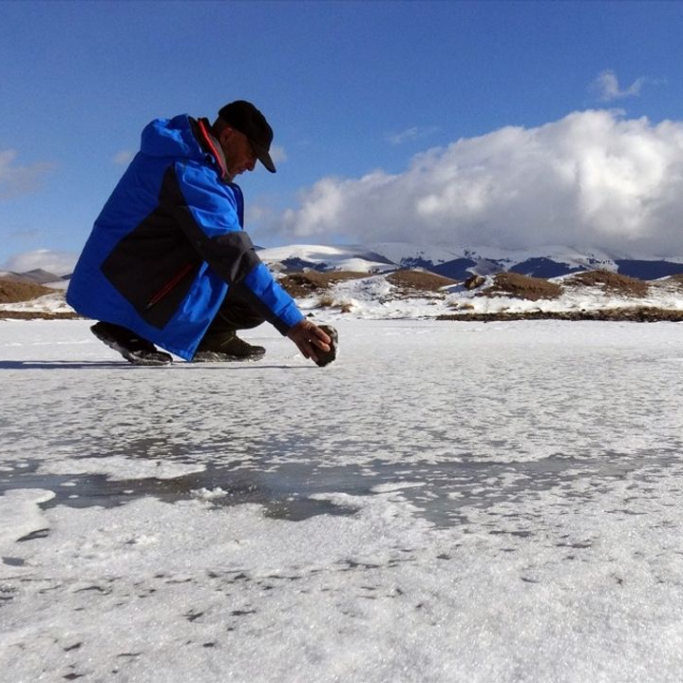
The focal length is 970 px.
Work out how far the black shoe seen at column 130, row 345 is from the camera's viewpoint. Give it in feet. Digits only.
12.2
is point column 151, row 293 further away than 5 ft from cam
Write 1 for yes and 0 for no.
1
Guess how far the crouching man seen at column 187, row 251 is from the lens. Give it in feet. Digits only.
10.6
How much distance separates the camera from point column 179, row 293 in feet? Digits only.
10.7
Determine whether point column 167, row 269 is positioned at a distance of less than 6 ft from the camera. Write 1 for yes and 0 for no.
0
